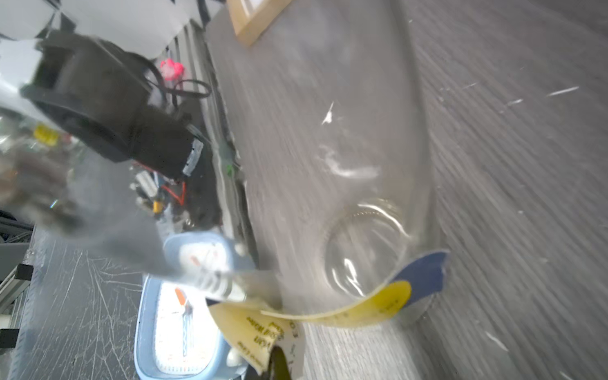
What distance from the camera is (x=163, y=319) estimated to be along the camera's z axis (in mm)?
197

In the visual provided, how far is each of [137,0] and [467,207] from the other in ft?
1.78

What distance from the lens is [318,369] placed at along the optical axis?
0.527 feet

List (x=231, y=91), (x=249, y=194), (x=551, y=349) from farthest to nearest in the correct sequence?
1. (x=231, y=91)
2. (x=249, y=194)
3. (x=551, y=349)

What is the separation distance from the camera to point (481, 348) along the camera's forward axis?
0.13 meters

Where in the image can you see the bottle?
[372,159]

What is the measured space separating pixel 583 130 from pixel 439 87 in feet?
0.23

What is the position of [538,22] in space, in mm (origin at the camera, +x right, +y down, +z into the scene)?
(125, -84, 170)

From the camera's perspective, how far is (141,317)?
197 millimetres

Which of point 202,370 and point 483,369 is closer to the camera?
point 483,369

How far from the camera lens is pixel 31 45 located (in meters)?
0.19

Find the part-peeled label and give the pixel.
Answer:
[372, 311]

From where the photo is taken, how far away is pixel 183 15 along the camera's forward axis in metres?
0.47

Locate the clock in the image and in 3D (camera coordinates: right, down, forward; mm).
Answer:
(181,338), at (-88, 99, 183)

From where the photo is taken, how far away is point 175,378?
0.16 metres

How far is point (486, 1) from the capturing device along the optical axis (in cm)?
19.0

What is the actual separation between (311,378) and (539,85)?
19.1cm

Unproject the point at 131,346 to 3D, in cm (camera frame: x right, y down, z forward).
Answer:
(-17.2, 14.6, 24.9)

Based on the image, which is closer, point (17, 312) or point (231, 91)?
point (231, 91)

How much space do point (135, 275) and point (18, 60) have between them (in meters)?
0.21
